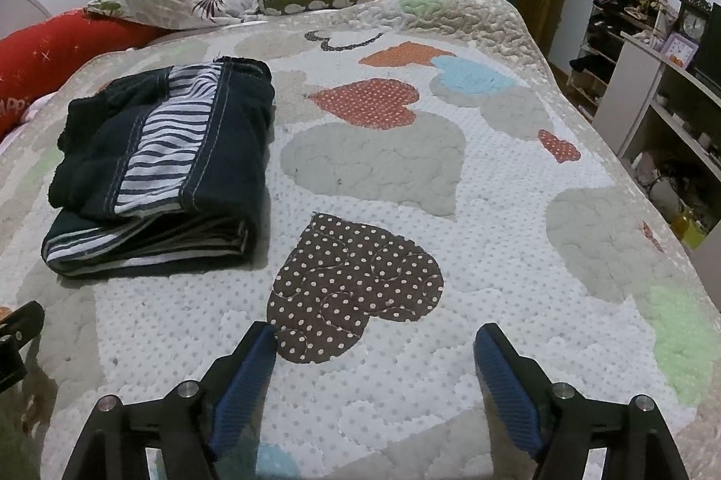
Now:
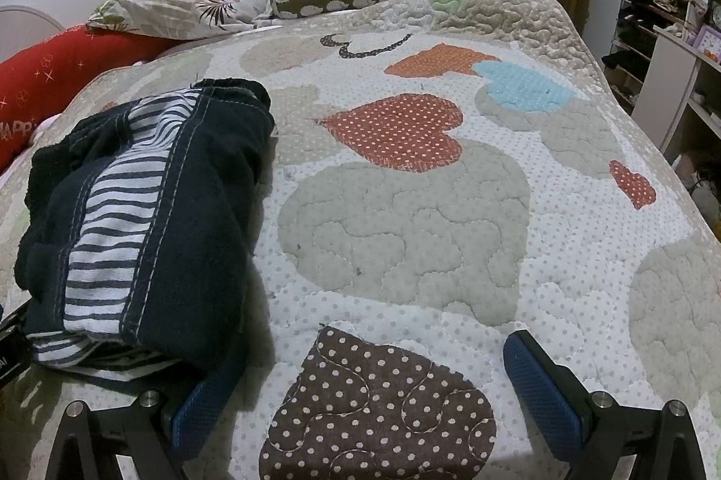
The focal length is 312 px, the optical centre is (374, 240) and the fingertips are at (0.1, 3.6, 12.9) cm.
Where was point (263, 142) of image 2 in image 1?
[269, 106]
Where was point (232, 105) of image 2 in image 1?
[247, 77]
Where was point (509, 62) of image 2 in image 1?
[462, 57]
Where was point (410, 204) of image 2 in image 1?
[375, 147]
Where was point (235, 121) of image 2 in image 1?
[251, 88]
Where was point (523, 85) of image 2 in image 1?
[471, 75]
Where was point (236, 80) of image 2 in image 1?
[248, 60]
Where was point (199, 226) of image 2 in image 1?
[238, 145]
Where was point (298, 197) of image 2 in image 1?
[294, 143]
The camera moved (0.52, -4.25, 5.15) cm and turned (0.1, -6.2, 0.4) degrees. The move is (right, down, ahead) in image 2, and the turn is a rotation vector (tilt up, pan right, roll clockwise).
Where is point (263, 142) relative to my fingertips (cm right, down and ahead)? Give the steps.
Same point in image 1: (269, 106)
Lens distortion: too large to triangulate
Depth ≈ 14.8 cm
Right of the camera ≈ -5.7 cm
Down from the camera ≈ -5.0 cm
From the fingertips = (right, down, depth) - fingertips = (-5.7, -5.0, 14.8) - (0.1, 3.6, 12.9) = (-5.8, -8.6, 1.9) cm
Is that point where the fingertips would close? no
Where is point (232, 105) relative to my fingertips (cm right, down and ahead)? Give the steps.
Same point in image 1: (247, 77)
Lens distortion: too large to triangulate
Depth ≈ 14.1 cm
Right of the camera ≈ -7.5 cm
Down from the camera ≈ -7.1 cm
From the fingertips = (right, down, depth) - fingertips = (-7.5, -7.1, 14.1) - (0.1, 3.6, 12.9) = (-7.6, -10.7, 1.2) cm
Is that point where the fingertips would close? no
